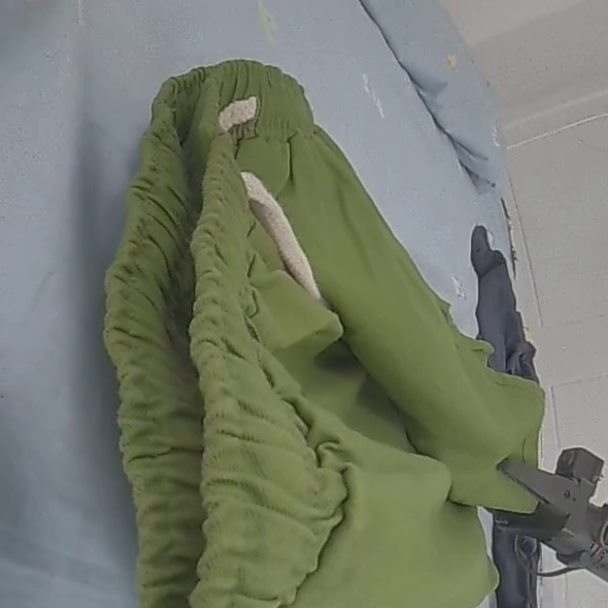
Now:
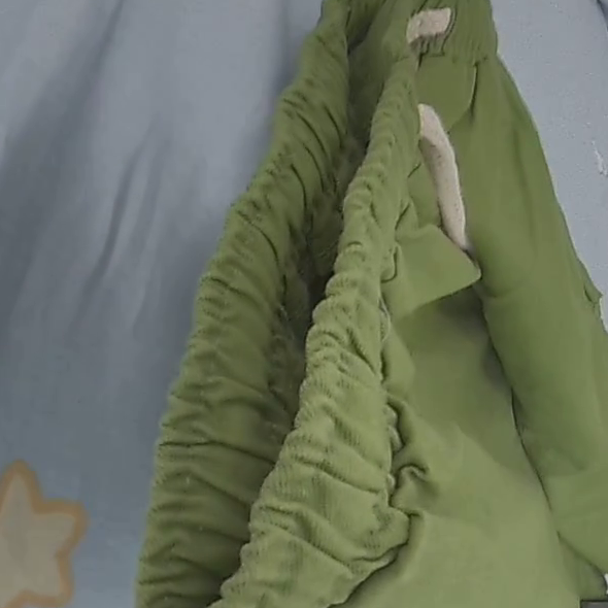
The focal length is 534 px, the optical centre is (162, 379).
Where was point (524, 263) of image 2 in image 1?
moved
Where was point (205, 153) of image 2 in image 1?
out of view
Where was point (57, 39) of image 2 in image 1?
out of view
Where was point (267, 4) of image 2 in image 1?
[73, 171]
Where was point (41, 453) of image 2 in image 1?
out of view
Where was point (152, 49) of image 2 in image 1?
out of view
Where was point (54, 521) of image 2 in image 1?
out of view
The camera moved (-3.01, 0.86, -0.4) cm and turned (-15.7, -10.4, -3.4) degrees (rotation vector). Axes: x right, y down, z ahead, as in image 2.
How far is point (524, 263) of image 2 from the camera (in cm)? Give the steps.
Same point in image 1: it moved, so can't triangulate
Estimated depth ≈ 17.0 cm
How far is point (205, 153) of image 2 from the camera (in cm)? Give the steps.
Same point in image 1: out of view, so can't triangulate
Estimated depth ≈ 14.4 cm
